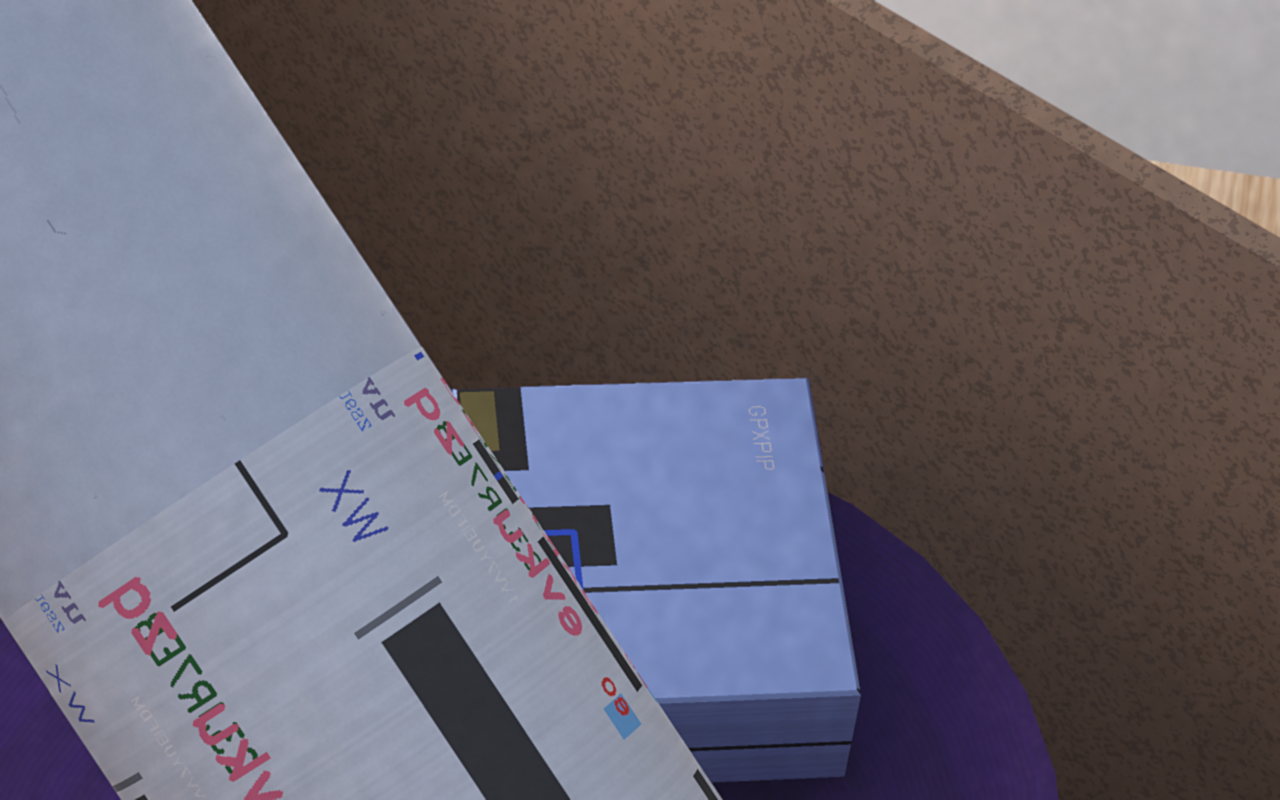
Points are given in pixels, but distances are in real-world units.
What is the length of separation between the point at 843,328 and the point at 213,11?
0.206m

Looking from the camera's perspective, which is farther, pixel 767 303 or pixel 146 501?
pixel 767 303

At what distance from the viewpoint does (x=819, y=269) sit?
85.8 centimetres

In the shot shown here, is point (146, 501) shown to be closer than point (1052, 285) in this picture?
Yes

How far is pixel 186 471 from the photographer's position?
2.058 feet

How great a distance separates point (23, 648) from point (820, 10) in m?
0.238

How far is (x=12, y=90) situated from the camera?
62.8cm

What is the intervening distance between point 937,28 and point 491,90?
0.377 metres

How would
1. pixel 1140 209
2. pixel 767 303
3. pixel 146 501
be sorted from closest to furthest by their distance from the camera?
pixel 146 501 → pixel 1140 209 → pixel 767 303

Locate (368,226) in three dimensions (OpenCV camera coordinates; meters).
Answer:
(-0.071, -0.045, 0.985)

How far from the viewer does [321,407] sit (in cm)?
63.6

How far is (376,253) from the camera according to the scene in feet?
3.249

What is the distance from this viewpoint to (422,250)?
97.3 cm

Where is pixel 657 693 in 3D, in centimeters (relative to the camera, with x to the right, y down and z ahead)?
(0.3, 5.8, 74.6)

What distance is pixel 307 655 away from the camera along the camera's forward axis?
0.628m

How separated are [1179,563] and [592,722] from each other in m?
0.227

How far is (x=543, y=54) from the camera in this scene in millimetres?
880
